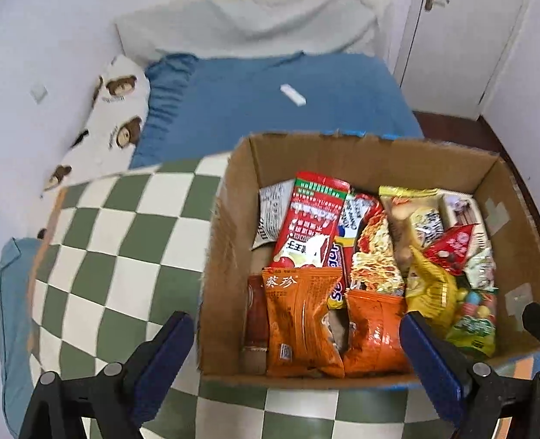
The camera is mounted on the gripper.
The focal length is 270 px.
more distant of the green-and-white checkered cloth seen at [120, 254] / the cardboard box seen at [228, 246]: green-and-white checkered cloth
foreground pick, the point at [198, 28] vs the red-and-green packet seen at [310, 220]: red-and-green packet seen at [310, 220]
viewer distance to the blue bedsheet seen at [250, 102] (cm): 105
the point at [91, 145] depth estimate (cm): 91
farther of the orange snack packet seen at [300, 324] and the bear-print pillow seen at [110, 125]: bear-print pillow
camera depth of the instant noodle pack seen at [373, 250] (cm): 27
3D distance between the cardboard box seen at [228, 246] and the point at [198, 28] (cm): 145
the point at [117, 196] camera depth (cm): 39
